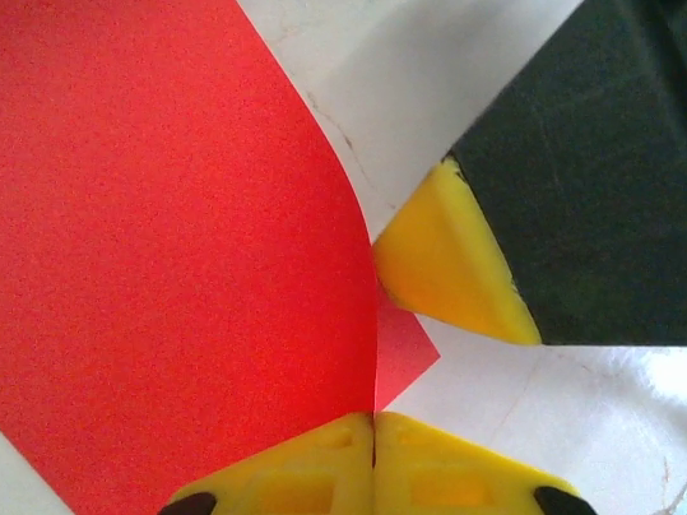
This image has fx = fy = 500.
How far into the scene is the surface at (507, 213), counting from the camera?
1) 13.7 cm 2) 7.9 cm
2
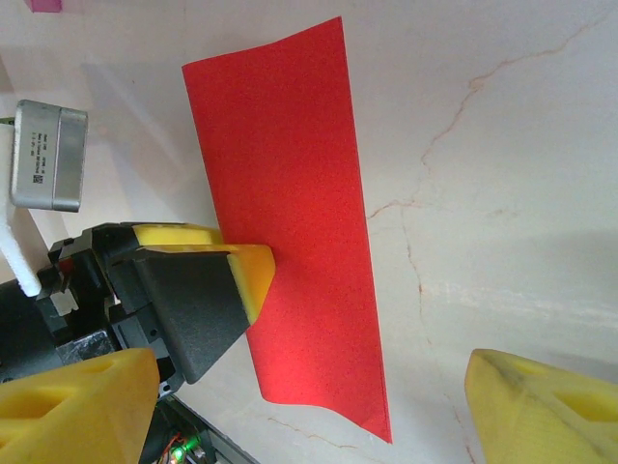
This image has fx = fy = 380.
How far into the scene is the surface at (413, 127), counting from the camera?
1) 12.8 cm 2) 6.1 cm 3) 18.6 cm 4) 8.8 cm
1
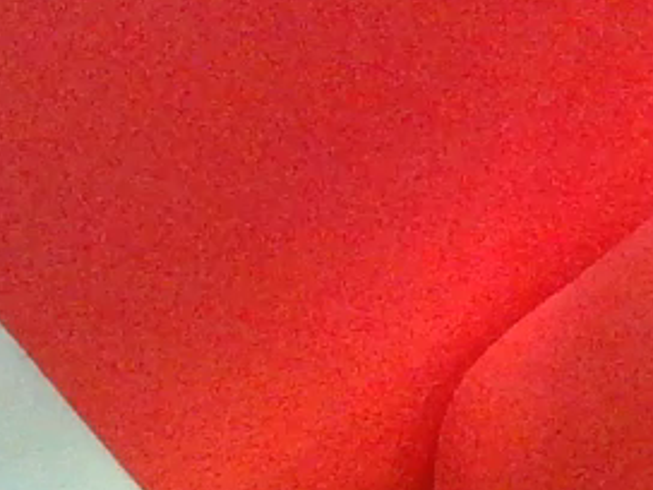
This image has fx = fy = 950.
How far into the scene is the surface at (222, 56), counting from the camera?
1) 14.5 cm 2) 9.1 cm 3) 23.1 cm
2
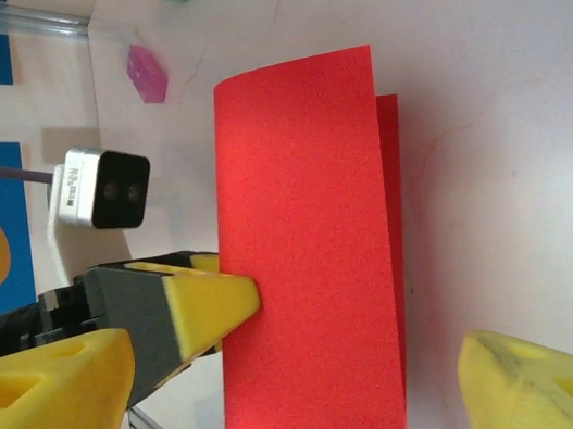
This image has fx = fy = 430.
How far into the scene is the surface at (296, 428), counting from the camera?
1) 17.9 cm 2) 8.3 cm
1
